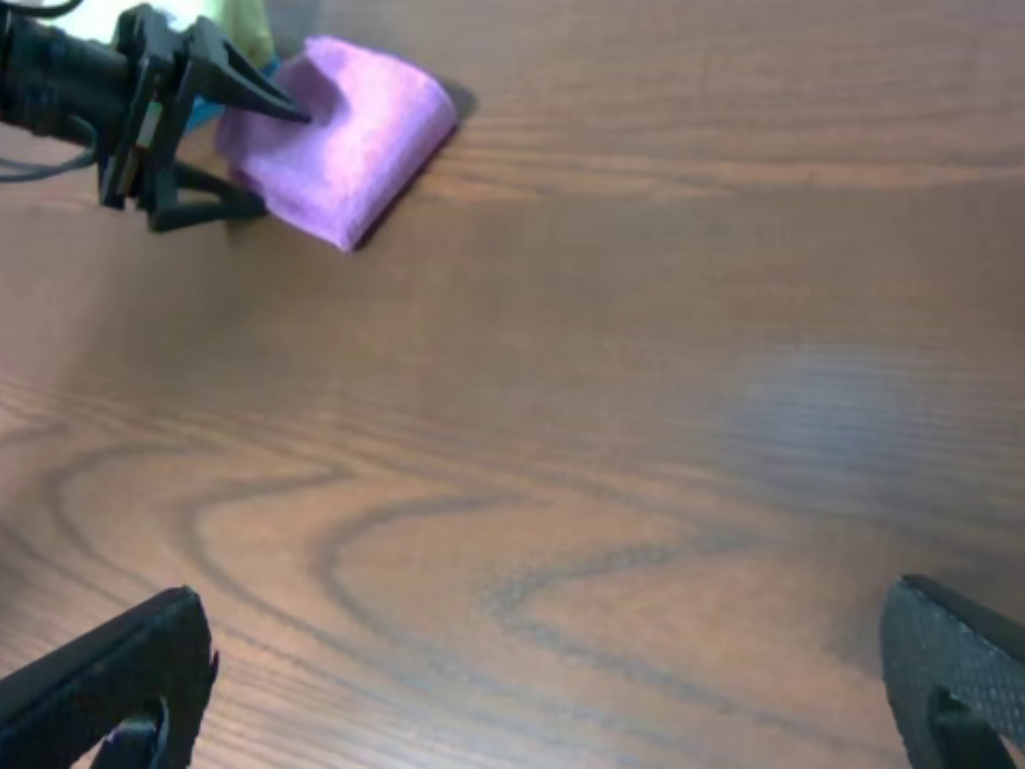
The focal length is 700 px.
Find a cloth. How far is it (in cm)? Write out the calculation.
Location: (329, 169)
Opposite edges: (267, 208), (391, 59)
Size in pixels = √((391 − 267)² + (208 − 59)²) = 194 px
True size ≈ 12.5 cm
Depth = focal length × true size / size in pixels = 700 × 12.5 / 194 = 45.1 cm
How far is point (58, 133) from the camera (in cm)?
37.0
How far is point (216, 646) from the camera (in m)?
0.327
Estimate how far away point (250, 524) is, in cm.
35.5
